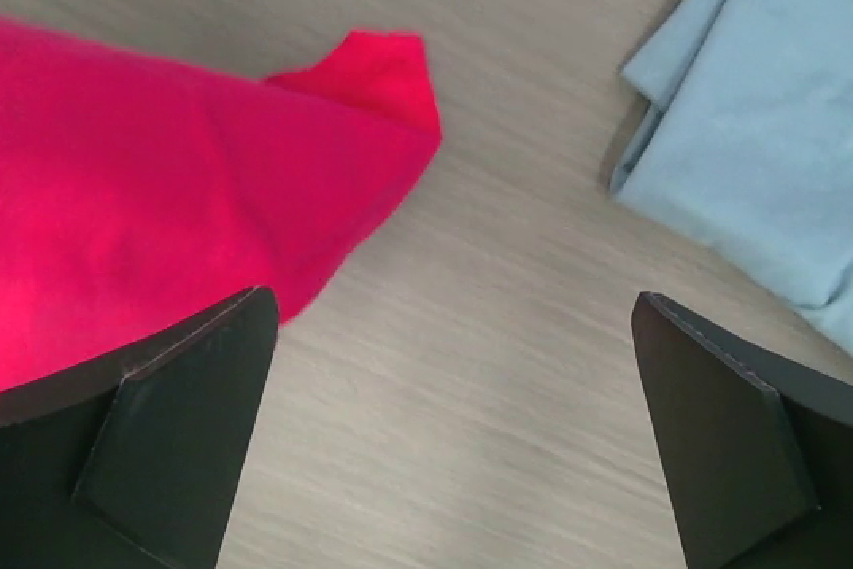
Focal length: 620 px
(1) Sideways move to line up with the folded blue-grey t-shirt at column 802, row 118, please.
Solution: The sideways correction needed to align the end effector with the folded blue-grey t-shirt is 23.2 cm to the right.
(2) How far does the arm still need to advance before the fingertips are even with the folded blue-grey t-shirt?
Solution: The forward distance from the fingertips along the approach axis to the folded blue-grey t-shirt is 24.2 cm.
